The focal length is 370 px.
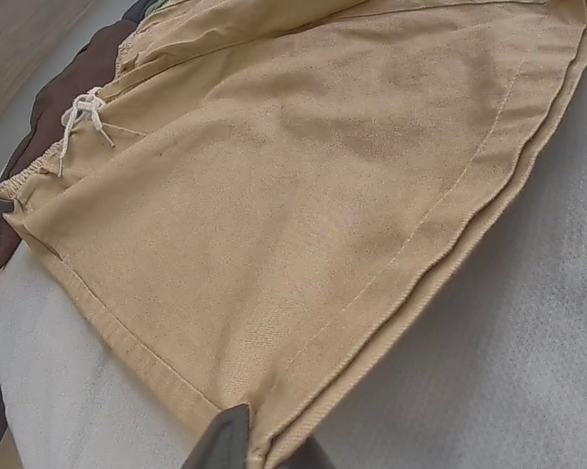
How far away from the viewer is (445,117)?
147 mm

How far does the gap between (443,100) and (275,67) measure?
12.1 cm

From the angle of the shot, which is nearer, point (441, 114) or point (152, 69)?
point (441, 114)

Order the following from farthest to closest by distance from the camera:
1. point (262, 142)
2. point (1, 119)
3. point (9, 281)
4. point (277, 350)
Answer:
point (1, 119), point (9, 281), point (262, 142), point (277, 350)

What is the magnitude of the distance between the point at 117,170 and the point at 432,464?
264 millimetres

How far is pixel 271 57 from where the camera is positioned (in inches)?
9.65

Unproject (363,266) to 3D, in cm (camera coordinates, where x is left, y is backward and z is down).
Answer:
(-2.5, -13.4, 1.2)

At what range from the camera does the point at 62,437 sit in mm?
188

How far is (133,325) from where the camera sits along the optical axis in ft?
0.603

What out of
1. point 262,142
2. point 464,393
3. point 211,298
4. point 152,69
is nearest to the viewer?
point 464,393

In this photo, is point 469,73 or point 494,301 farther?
point 469,73

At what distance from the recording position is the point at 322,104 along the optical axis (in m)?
0.192

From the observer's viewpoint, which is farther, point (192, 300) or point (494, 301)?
point (192, 300)

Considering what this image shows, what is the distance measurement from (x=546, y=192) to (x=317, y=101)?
12.3 cm

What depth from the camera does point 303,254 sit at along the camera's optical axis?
15.2 cm

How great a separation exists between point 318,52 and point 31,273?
361mm

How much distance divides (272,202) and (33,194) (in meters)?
0.306

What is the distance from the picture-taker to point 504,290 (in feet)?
0.361

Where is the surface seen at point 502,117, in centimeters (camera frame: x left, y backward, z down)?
(-8.1, -13.0, -4.4)

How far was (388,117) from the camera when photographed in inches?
6.41

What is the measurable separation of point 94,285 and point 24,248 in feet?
0.912

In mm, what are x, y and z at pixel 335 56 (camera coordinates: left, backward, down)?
(-26, -208, -105)

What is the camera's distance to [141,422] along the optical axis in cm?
16.2
